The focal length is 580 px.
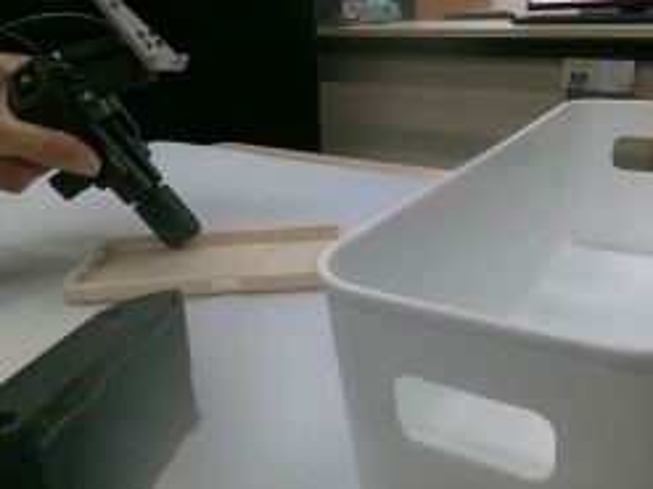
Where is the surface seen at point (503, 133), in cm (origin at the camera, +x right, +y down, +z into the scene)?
(49.9, -31.2, 157.2)

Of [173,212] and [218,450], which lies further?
[173,212]

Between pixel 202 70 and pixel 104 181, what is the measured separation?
4.575 feet

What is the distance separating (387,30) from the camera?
57.03 inches

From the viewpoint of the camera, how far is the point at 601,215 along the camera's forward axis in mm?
351

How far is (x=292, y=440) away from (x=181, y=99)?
1669mm

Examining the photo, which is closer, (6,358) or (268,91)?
(6,358)

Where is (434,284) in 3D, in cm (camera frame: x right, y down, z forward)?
(4.2, 1.5, 21.5)

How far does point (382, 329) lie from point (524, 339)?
1.40 inches

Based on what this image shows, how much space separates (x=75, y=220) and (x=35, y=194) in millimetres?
115

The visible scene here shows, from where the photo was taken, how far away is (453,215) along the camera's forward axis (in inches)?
8.62

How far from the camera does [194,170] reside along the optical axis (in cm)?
62.6

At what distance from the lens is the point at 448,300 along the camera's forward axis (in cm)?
22.8

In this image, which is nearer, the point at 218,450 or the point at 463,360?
the point at 463,360

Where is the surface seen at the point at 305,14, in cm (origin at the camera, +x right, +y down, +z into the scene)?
(-4.4, -55.6, 143.5)

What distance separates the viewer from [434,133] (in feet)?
5.608

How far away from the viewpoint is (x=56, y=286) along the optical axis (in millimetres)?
391

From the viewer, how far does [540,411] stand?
118mm

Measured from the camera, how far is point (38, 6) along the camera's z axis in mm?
1461

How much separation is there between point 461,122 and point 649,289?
1.410 m

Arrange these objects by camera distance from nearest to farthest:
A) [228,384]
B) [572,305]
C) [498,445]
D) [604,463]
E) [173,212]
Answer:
[604,463]
[498,445]
[228,384]
[572,305]
[173,212]

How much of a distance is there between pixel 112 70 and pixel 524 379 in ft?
1.090

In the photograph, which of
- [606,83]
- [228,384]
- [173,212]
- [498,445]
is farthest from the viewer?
[606,83]
